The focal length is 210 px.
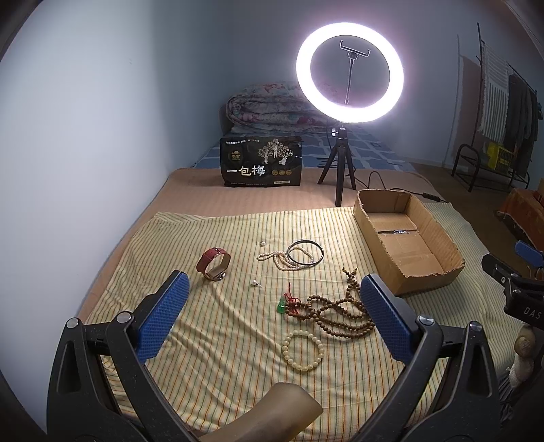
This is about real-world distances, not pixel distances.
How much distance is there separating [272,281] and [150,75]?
0.665m

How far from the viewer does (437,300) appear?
0.269m

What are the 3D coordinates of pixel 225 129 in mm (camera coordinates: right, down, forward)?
(-299, -541, 1235)

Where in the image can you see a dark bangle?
(305,253)

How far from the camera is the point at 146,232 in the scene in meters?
0.439

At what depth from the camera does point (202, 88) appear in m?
0.848

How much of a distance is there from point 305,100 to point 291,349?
122.0 cm

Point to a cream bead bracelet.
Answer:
(303, 347)

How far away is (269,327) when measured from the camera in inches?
10.85

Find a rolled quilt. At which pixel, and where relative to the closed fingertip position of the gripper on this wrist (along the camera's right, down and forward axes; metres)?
(272, 108), offset (-0.002, -0.670, 1.016)

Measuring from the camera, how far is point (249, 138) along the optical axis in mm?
558

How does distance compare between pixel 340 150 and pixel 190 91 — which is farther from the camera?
pixel 190 91

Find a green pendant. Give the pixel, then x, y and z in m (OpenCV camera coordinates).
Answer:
(282, 307), at (0.015, 0.142, 0.301)

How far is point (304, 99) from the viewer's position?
3.569 feet

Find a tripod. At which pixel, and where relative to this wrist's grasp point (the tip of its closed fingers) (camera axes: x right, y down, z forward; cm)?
(340, 162), offset (17.7, -17.1, 38.1)

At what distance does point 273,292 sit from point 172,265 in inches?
8.00

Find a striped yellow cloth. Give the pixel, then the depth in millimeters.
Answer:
(217, 340), 256 millimeters

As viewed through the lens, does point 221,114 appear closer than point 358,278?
No

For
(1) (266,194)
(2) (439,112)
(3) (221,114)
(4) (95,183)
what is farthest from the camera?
(2) (439,112)

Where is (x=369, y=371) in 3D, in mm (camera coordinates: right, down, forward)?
(131, 212, 202)

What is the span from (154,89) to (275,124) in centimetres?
81.6

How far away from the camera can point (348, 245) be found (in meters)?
0.405

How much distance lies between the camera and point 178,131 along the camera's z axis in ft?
2.307
